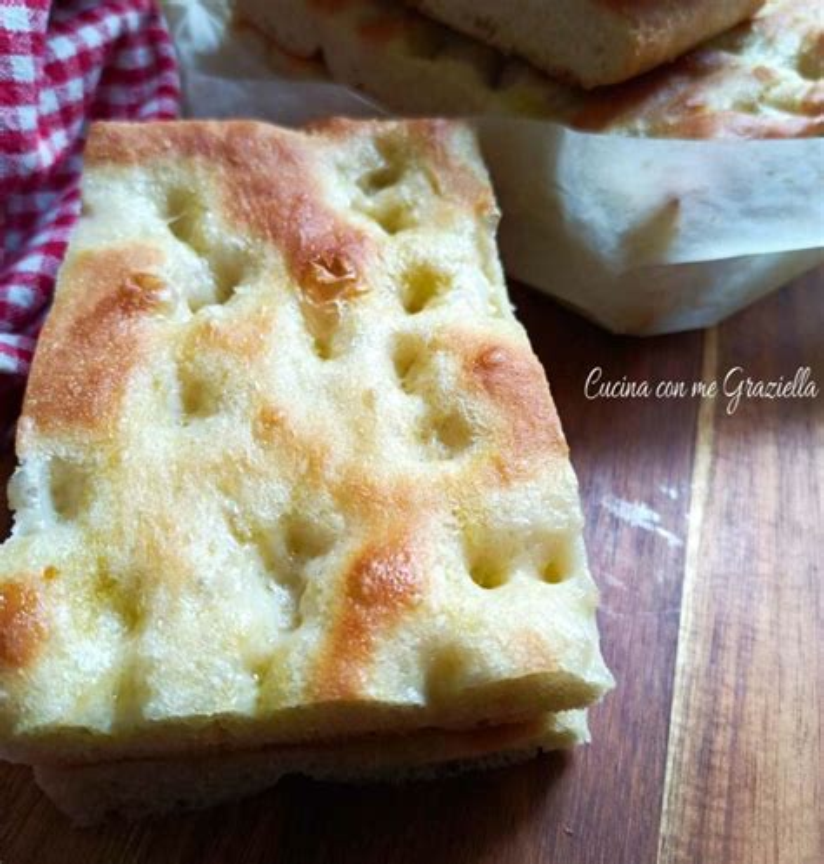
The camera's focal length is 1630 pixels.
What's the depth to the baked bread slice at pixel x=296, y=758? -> 0.316 m
